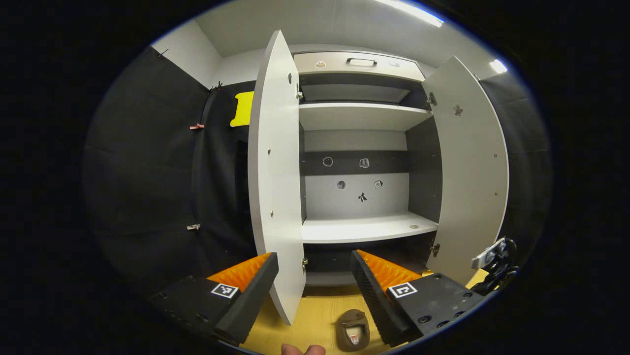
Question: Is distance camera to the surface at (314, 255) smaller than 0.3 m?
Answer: No.

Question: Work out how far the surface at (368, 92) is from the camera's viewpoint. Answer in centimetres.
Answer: 57.7 cm.

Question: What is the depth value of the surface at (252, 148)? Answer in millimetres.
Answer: 180 mm.

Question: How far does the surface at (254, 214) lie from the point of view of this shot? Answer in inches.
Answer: 7.1 in.

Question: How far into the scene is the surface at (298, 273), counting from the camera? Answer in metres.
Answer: 0.336 m.

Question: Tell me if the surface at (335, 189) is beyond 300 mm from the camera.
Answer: Yes.

